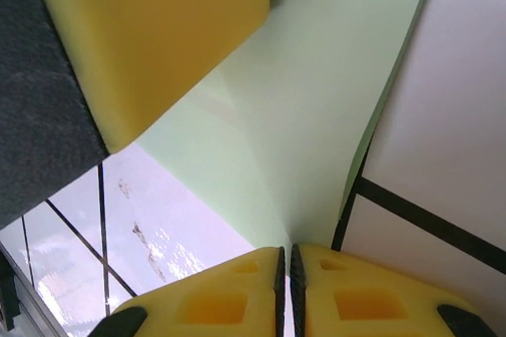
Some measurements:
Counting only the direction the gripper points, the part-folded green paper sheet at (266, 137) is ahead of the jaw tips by 0.012 metres.
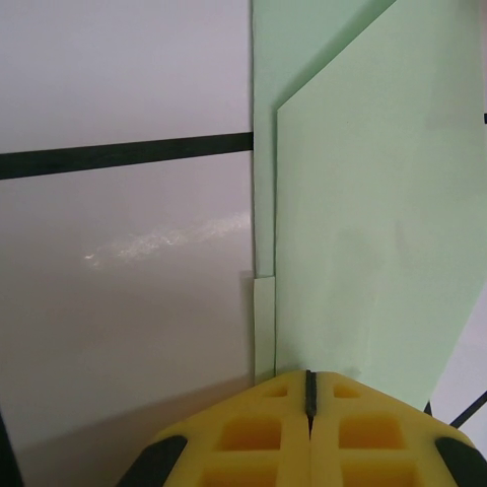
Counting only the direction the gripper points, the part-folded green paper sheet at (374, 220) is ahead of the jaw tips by 0.035 metres.
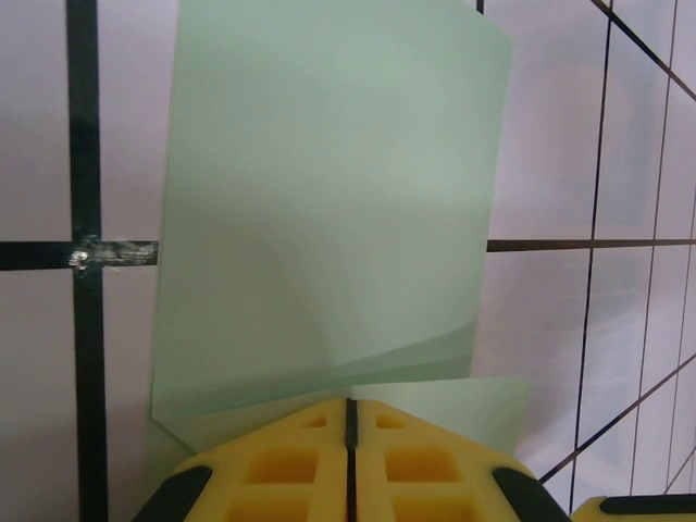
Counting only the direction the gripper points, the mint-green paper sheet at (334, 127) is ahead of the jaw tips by 0.027 metres.
